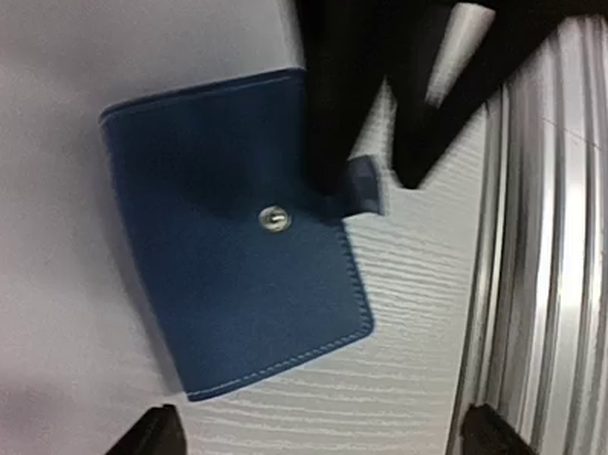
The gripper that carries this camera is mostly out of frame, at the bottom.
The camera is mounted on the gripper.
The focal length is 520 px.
Distance from the claw tips to the blue card holder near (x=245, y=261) is estimated at 4 inches.
